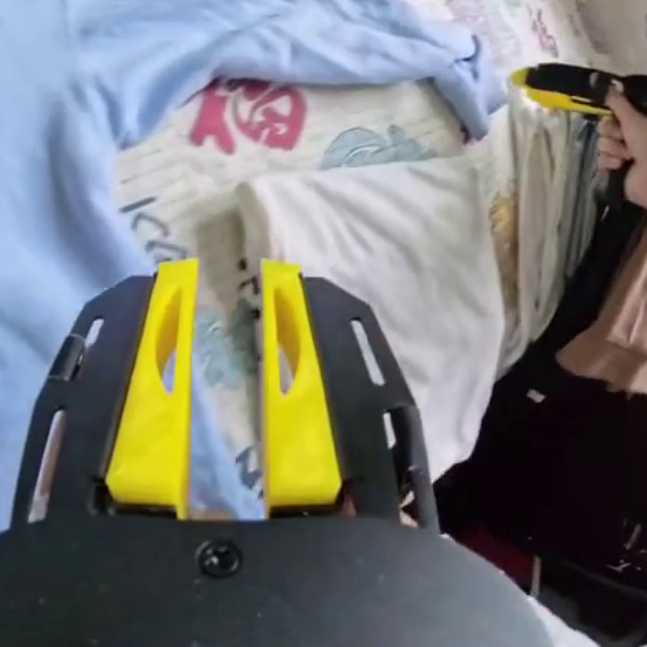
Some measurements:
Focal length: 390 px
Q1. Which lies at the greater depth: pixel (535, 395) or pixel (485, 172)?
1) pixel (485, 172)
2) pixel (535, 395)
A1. 2)

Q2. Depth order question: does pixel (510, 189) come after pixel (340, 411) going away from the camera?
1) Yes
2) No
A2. 1)

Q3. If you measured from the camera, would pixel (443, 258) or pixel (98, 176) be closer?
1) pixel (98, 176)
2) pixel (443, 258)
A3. 1)

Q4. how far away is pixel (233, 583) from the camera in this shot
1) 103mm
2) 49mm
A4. 2)

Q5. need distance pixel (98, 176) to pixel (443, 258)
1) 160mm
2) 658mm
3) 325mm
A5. 3)

